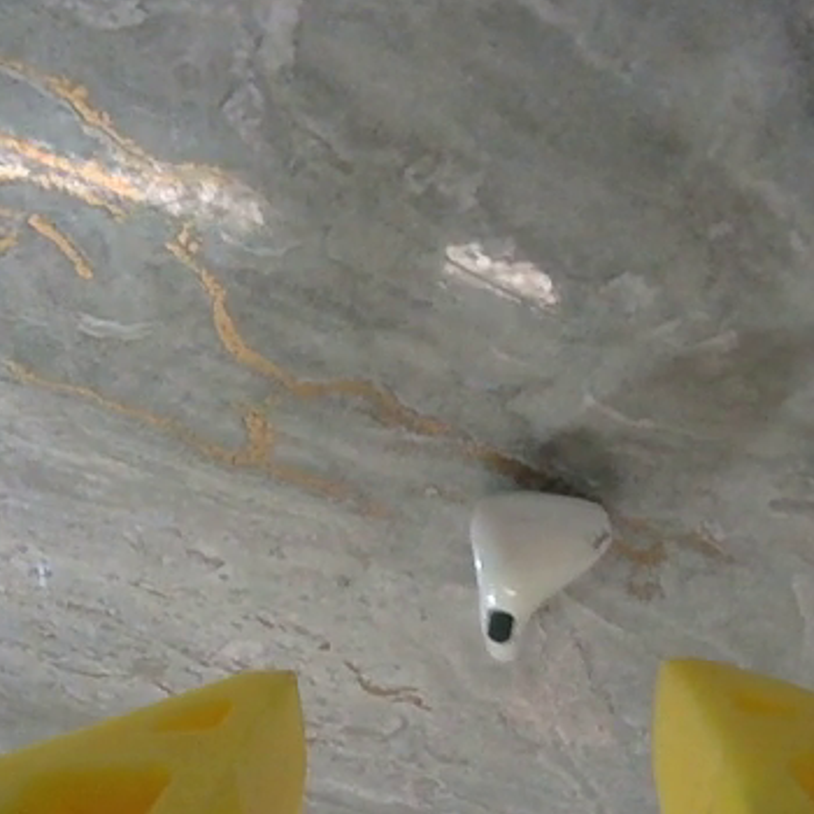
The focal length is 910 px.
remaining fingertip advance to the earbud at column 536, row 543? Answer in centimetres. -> about 1.9cm
